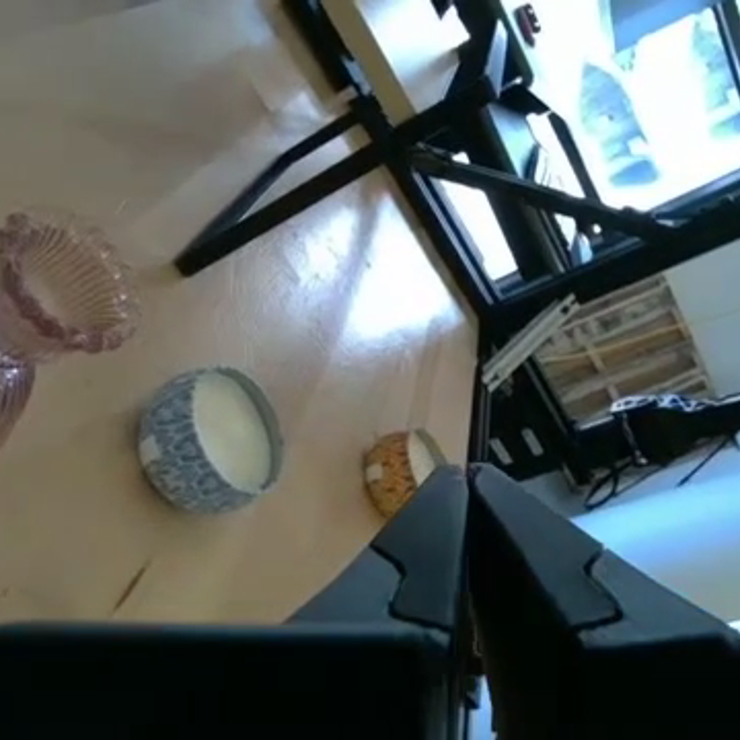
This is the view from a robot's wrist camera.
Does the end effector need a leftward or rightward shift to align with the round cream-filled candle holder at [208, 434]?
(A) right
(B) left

B

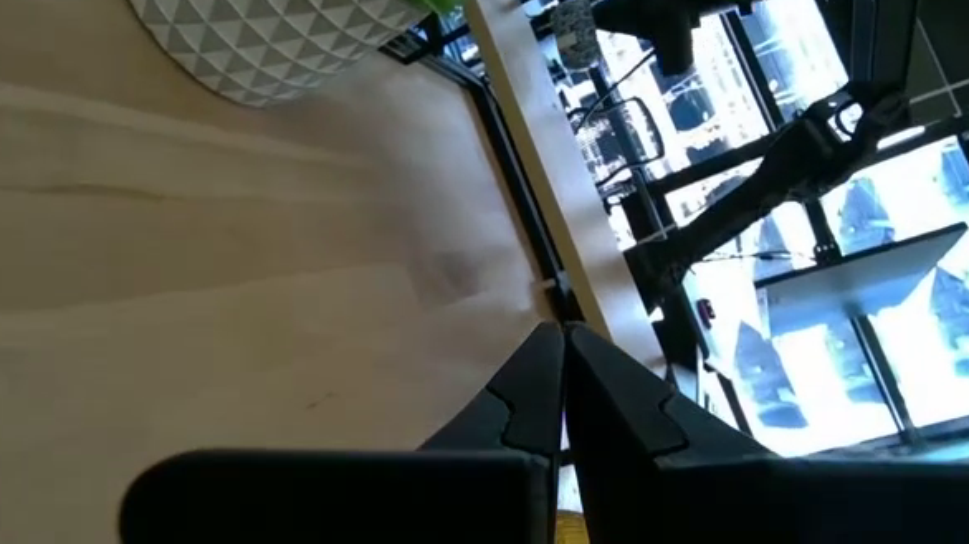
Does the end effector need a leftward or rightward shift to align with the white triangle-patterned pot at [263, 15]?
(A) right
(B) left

B

